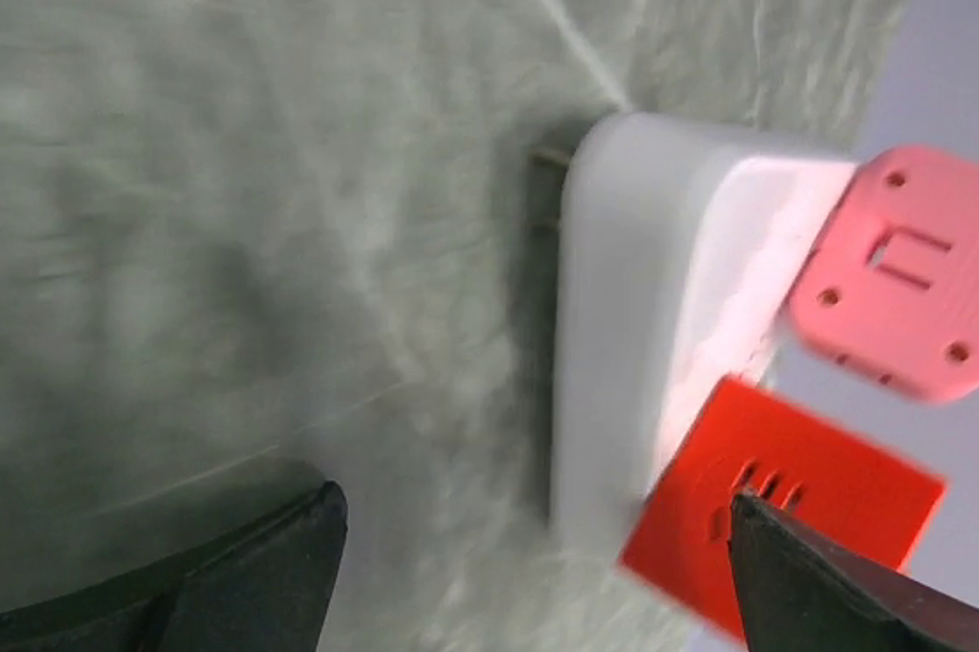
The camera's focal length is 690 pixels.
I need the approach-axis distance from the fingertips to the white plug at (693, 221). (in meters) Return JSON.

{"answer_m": 0.030}

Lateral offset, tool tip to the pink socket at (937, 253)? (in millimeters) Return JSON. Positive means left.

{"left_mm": -106}

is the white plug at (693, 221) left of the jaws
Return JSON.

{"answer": false}

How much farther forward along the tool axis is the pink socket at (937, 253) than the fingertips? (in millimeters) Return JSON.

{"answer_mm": 71}

